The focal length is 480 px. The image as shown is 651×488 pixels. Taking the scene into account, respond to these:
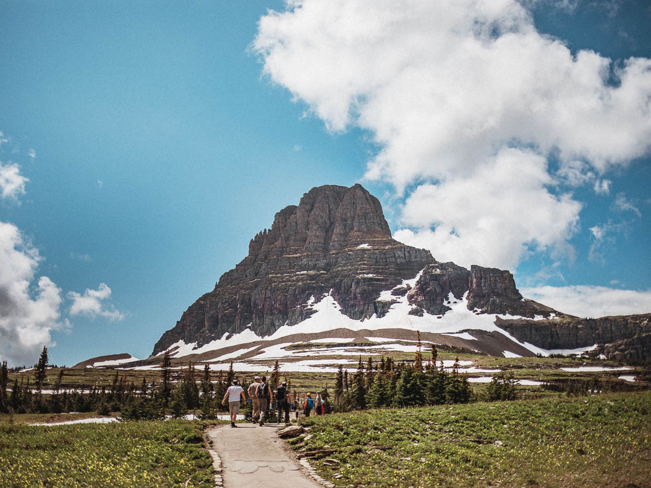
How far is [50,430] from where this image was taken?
71.6 feet

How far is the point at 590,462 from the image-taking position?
16127 millimetres

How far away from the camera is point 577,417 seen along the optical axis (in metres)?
20.8

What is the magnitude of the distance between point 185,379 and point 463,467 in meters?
63.5

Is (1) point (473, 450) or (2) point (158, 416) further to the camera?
(2) point (158, 416)

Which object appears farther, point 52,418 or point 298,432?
point 52,418

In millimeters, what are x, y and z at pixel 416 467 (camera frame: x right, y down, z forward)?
(3280, 8094, 17437)

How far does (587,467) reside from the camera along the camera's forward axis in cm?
1583

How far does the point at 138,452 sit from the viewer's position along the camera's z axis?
17.6 meters

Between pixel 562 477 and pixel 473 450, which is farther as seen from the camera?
pixel 473 450

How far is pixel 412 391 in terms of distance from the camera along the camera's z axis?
1542 inches

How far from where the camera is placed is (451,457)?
1814cm

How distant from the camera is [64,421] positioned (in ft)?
137

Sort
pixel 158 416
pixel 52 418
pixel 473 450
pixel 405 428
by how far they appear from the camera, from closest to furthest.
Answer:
pixel 473 450, pixel 405 428, pixel 158 416, pixel 52 418

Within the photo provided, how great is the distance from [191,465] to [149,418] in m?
21.0

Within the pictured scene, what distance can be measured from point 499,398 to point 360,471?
31181 millimetres

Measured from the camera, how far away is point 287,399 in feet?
99.1

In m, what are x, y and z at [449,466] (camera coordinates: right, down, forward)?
(4.38, 7.93, 17.26)

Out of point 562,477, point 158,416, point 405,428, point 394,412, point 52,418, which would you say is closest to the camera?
point 562,477

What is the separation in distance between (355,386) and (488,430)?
2140 inches

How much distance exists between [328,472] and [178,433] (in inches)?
301

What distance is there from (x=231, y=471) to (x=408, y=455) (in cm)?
690

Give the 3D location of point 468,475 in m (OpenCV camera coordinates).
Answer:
(4.82, 7.83, 16.38)
